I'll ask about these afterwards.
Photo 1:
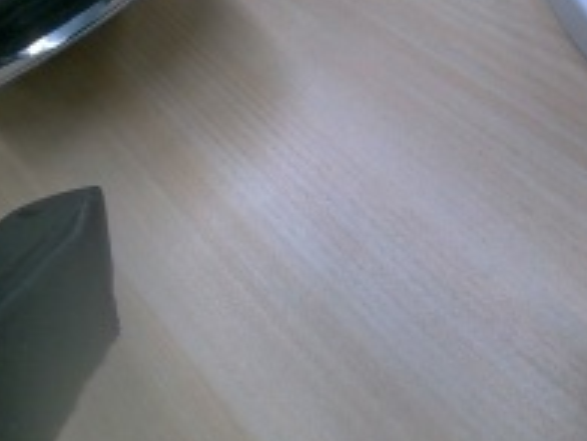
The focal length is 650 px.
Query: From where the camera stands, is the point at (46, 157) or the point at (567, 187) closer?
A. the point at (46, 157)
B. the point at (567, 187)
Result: B
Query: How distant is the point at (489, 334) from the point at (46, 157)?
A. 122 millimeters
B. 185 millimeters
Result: A
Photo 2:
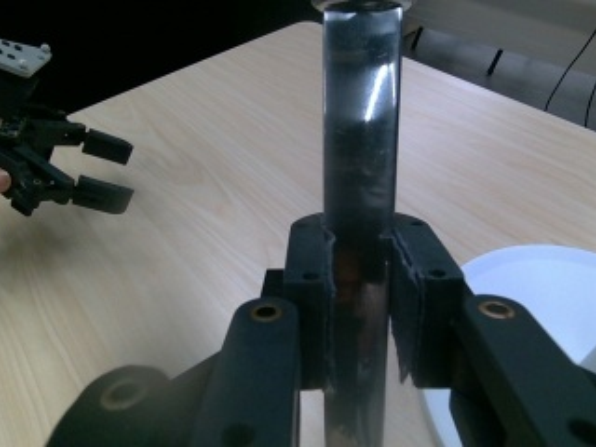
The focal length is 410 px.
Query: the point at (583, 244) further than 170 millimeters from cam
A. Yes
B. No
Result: A
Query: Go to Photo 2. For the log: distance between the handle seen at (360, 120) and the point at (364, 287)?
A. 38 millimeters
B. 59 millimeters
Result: A
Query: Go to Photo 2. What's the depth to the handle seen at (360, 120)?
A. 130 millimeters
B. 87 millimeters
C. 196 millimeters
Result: B
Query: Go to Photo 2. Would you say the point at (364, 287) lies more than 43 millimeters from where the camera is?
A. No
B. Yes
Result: B
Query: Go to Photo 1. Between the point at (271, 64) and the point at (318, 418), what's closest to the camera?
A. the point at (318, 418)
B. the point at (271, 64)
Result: A
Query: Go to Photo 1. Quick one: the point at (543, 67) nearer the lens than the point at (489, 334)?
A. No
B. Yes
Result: A
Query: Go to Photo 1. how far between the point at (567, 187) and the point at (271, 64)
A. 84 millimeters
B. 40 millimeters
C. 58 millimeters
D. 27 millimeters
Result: A
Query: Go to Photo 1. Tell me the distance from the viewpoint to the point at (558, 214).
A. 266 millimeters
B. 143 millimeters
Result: B
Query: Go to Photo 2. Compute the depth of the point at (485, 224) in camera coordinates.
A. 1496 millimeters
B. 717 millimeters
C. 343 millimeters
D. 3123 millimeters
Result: C
